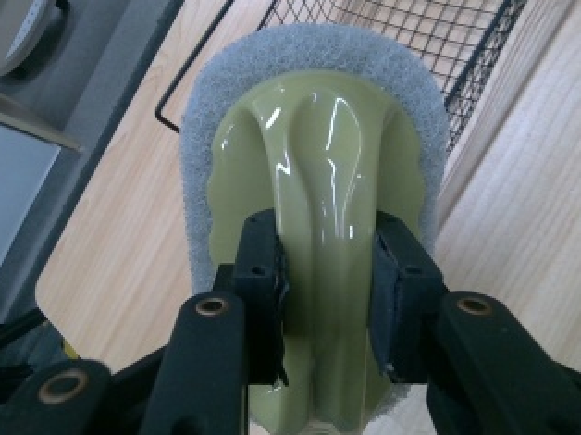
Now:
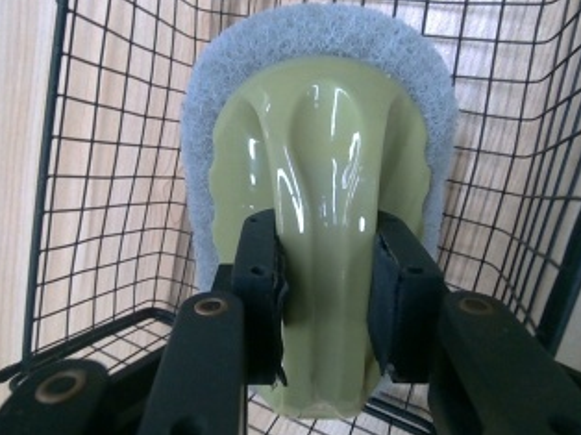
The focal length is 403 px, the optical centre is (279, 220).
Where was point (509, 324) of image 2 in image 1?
on the gripper
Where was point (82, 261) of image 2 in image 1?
hidden
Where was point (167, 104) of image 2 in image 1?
hidden
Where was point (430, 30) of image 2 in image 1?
[444, 52]
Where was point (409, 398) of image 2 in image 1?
hidden
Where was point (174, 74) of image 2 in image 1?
hidden
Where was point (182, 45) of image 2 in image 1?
hidden
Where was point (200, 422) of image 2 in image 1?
on the gripper
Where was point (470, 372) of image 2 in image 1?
on the gripper
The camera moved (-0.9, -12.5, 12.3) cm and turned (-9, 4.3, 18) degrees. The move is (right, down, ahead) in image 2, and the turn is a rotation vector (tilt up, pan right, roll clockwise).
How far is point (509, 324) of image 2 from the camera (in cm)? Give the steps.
Same point in image 1: it moves with the camera, so can't triangulate
Depth ≈ 6.6 cm
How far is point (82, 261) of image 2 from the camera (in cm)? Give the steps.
Same point in image 1: hidden, so can't triangulate
Depth ≈ 23.9 cm
